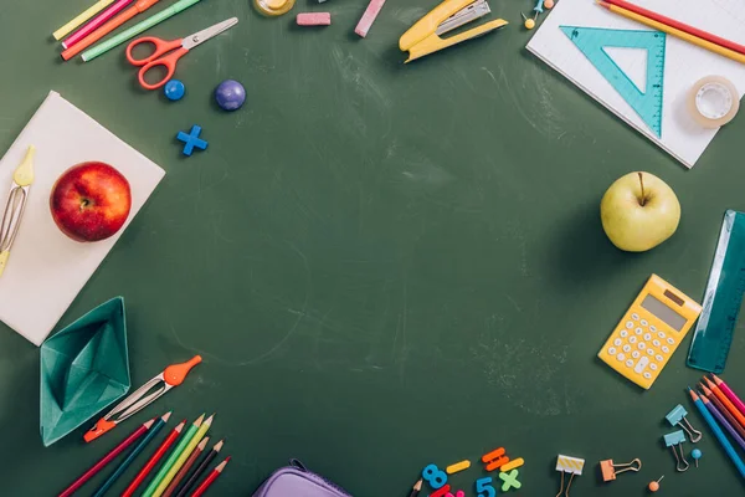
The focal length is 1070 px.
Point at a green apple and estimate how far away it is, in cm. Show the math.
Pixel: (640, 211)
Edge pixels: (605, 230), (674, 193)
Span in the image = √((674 − 605)² + (230 − 193)²) = 78 px
True span ≈ 7.7 cm
Depth = focal length × true span ÷ span in the image = 1070 × 7.7 ÷ 78 = 105.6 cm
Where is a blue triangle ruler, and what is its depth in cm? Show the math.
Pixel: (615, 72)
Edge pixels: (576, 26), (661, 136)
Span in the image = √((661 − 576)² + (136 − 26)²) = 139 px
True span ≈ 14.0 cm
Depth = focal length × true span ÷ span in the image = 1070 × 14.0 ÷ 139 = 107.8 cm
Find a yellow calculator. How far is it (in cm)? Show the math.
Pixel: (650, 332)
Edge pixels: (622, 374), (677, 290)
Span in the image = √((677 − 622)² + (374 − 290)²) = 100 px
True span ≈ 10.2 cm
Depth = focal length × true span ÷ span in the image = 1070 × 10.2 ÷ 100 = 109.1 cm
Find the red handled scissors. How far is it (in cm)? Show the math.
Pixel: (173, 56)
Edge pixels: (133, 65), (237, 19)
Span in the image = √((237 − 133)² + (65 − 19)²) = 114 px
True span ≈ 11.5 cm
Depth = focal length × true span ÷ span in the image = 1070 × 11.5 ÷ 114 = 107.9 cm
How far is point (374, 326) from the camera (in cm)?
109.0
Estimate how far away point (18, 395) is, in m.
1.08
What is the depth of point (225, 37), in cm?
108.5
